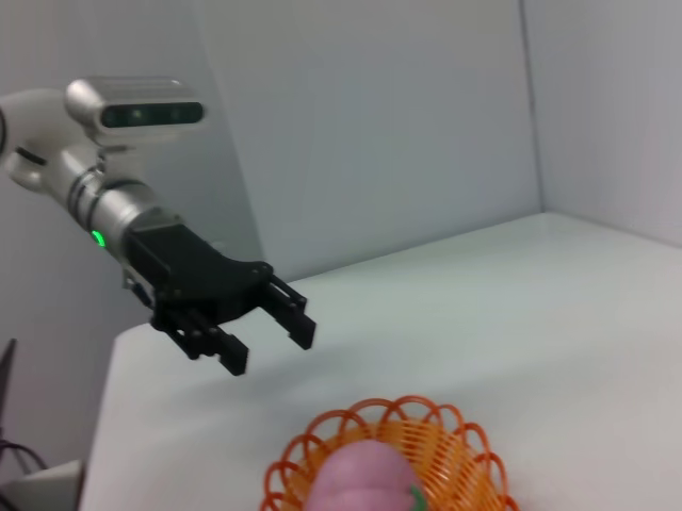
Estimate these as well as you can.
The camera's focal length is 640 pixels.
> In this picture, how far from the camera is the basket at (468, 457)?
That's 13.6 in.
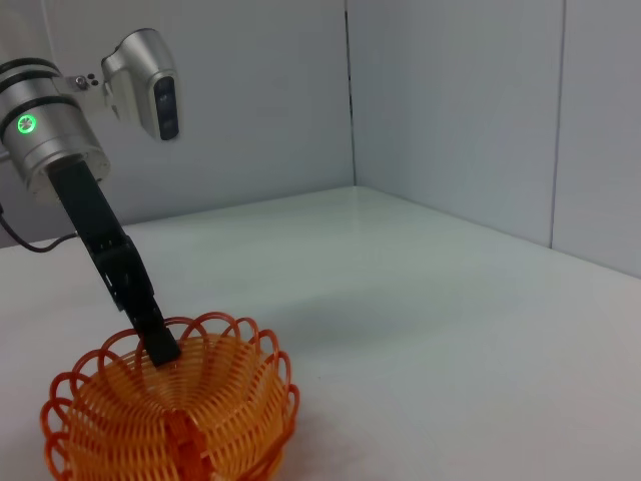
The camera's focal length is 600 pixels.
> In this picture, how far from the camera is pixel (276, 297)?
That's 21.0 in.
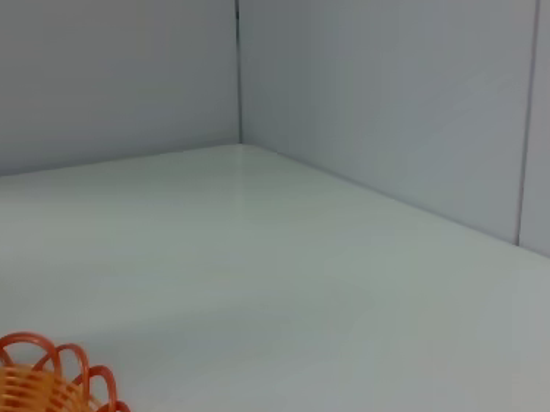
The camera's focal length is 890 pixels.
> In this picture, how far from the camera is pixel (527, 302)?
That's 20.9 in.
